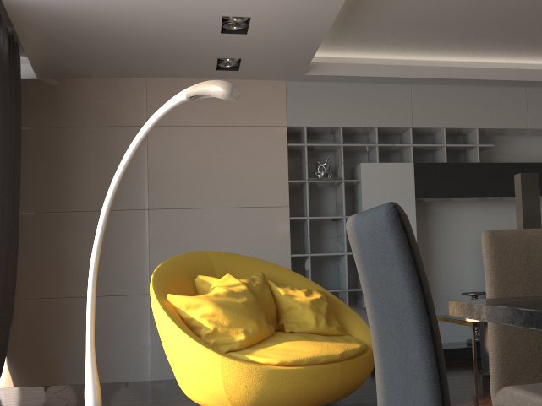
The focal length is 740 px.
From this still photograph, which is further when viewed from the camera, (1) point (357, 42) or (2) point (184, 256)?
(1) point (357, 42)

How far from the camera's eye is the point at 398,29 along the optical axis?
5.70m

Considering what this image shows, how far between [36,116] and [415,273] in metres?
5.73

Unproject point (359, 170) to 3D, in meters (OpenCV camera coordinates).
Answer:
(0.79, -0.29, 6.58)

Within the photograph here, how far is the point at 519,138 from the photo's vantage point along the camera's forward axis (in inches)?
280

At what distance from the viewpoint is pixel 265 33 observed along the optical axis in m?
5.24

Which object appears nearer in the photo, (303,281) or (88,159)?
(303,281)

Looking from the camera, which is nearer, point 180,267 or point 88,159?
point 180,267

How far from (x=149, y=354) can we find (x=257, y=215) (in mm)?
1426

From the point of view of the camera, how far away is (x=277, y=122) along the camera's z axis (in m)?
6.50

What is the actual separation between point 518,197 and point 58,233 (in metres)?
4.13

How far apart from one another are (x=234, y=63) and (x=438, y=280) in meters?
2.75

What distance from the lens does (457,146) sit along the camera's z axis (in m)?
6.65

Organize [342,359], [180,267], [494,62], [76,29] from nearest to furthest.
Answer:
[342,359]
[180,267]
[76,29]
[494,62]

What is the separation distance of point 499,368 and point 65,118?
195 inches

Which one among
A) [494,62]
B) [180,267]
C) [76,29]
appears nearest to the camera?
[180,267]

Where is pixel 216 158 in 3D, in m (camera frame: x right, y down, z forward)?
(-0.44, -0.38, 6.41)

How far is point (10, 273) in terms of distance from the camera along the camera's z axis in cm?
602

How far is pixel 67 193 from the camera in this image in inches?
251

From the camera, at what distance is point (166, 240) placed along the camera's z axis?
20.7 ft

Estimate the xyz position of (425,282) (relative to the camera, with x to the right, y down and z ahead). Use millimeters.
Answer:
(251, 130, 1190)

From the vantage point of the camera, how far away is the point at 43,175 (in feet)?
21.0

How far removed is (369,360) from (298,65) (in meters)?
2.61
